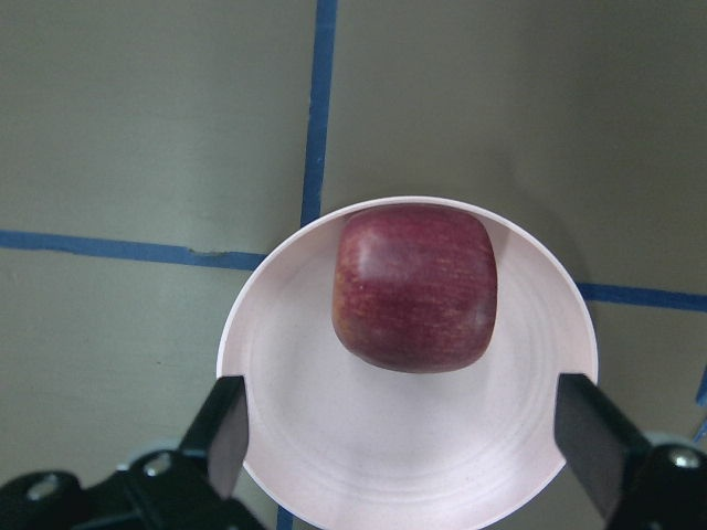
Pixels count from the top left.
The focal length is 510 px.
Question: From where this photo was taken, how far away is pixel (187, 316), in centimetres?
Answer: That's 26.7 cm.

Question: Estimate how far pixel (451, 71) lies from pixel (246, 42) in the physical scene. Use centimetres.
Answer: Roughly 9.7 cm in a straight line.

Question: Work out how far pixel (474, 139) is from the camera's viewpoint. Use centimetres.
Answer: Close to 24.9 cm.

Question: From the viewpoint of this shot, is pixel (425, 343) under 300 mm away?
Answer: yes

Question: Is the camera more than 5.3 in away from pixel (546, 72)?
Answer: yes

